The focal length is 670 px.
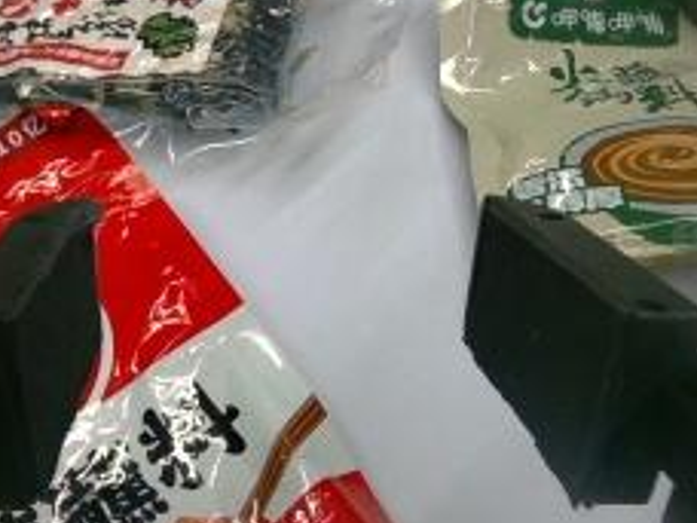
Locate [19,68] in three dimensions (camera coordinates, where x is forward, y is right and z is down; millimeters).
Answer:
(260, -136, -81)

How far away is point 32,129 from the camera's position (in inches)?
8.36

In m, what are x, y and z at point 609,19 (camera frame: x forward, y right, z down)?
(0.299, 0.107, -0.101)

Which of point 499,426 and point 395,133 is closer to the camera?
point 499,426

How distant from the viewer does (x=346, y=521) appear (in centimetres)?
15.8

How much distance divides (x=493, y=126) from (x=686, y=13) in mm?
107

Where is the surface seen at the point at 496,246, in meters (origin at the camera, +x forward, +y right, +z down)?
(0.106, 0.022, -0.002)

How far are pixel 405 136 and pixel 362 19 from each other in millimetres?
52

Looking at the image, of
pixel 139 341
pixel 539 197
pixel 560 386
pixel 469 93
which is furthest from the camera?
pixel 469 93

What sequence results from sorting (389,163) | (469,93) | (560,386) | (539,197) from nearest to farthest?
1. (560,386)
2. (539,197)
3. (389,163)
4. (469,93)

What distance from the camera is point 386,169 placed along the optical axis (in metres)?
0.252

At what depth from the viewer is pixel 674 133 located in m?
0.242

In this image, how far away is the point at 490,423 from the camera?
19.0 centimetres

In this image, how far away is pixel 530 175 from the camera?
0.767 feet

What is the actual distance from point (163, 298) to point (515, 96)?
6.35 inches

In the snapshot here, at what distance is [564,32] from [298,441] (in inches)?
8.45

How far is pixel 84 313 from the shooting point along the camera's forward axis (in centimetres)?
9.6

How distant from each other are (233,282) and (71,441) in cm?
7.3

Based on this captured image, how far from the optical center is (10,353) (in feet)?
0.229

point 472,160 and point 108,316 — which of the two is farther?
point 472,160

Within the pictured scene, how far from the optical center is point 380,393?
194mm

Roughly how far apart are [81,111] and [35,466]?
163mm
